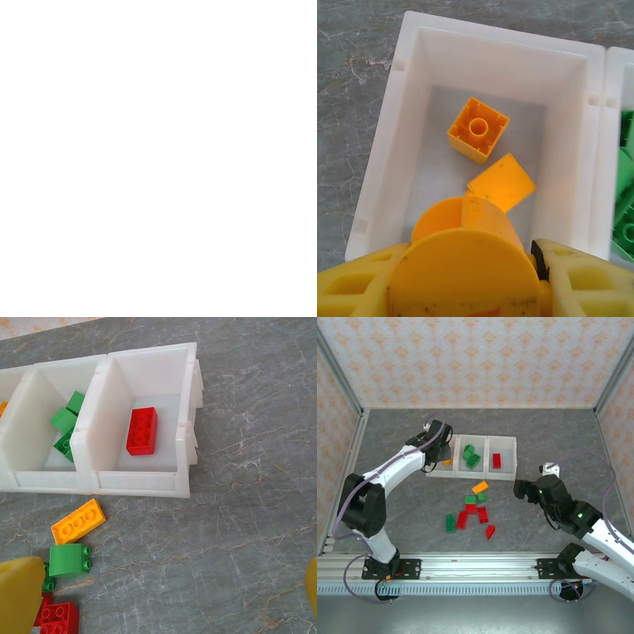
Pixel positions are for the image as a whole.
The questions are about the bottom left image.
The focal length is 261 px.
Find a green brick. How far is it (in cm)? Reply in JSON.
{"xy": [69, 559], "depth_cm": 28.2}
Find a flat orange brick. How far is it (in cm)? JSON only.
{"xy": [78, 520], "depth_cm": 31.6}
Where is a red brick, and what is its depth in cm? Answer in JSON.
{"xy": [60, 617], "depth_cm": 26.1}
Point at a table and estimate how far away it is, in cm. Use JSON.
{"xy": [278, 481], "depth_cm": 29.0}
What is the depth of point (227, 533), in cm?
27.7
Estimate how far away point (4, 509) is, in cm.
36.7
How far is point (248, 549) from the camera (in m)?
0.264
